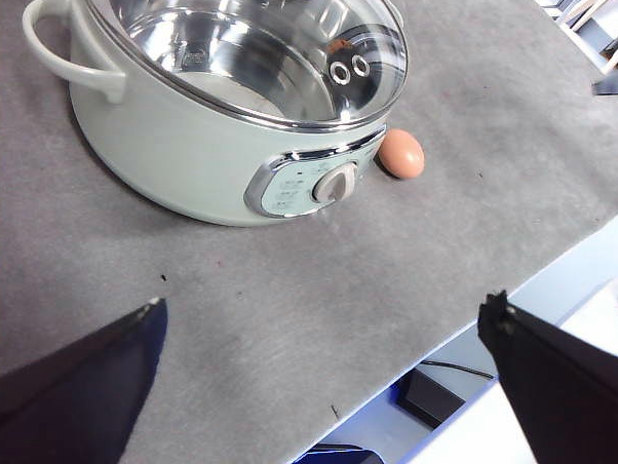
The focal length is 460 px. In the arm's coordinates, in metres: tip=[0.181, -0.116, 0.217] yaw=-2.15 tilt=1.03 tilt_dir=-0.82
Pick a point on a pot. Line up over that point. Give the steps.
Pot: pixel (185, 156)
Spot straight below the gripper: (201, 448)
Offset right in the picture ≈ -0.048 m
Offset up in the picture ≈ 0.150 m
Picture right, in the arm's axes = (cos(yaw), sin(yaw)) = (cos(-2.15), sin(-2.15)) = (-0.547, -0.837)
Picture up, in the arm's axes = (-sin(yaw), cos(yaw)) = (0.837, -0.547)
Move = offset right × picture right + offset up × picture up = -0.048 × (-0.547, -0.837) + 0.150 × (0.837, -0.547) = (0.152, -0.042) m
New position = tip + move = (0.181, -0.116) + (0.152, -0.042) = (0.333, -0.158) m
Distance to move = √(0.152² + (-0.042)²) = 0.158 m
Already lined up (within 0.02 m)? 0.158 ≥ 0.02, so no
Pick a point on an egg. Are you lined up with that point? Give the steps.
Egg: pixel (401, 153)
Spot straight below the gripper: (201, 448)
Offset right in the picture ≈ 0.157 m
Offset up in the picture ≈ 0.282 m
Picture right, in the arm's axes = (cos(yaw), sin(yaw)) = (cos(-2.15), sin(-2.15)) = (-0.547, -0.837)
Picture up, in the arm's axes = (-sin(yaw), cos(yaw)) = (0.837, -0.547)
Move = offset right × picture right + offset up × picture up = 0.157 × (-0.547, -0.837) + 0.282 × (0.837, -0.547) = (0.150, -0.286) m
New position = tip + move = (0.181, -0.116) + (0.150, -0.286) = (0.331, -0.402) m
Distance to move = √(0.150² + (-0.286)²) = 0.323 m
Lined up (within 0.02 m)? 0.323 ≥ 0.02, so no
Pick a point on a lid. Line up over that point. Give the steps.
Lid: pixel (252, 43)
Spot straight below the gripper: (201, 448)
Offset right in the picture ≈ -0.014 m, ignoring height (the point only appears right of the landing spot because of the viewpoint)
Offset up in the picture ≈ 0.336 m
Picture right, in the arm's axes = (cos(yaw), sin(yaw)) = (cos(-2.15), sin(-2.15)) = (-0.547, -0.837)
Picture up, in the arm's axes = (-sin(yaw), cos(yaw)) = (0.837, -0.547)
Move = offset right × picture right + offset up × picture up = -0.014 × (-0.547, -0.837) + 0.336 × (0.837, -0.547) = (0.289, -0.172) m
New position = tip + move = (0.181, -0.116) + (0.289, -0.172) = (0.470, -0.288) m
Distance to move = √(0.289² + (-0.172)²) = 0.336 m
Already lined up (within 0.02 m)? 0.336 ≥ 0.02, so no
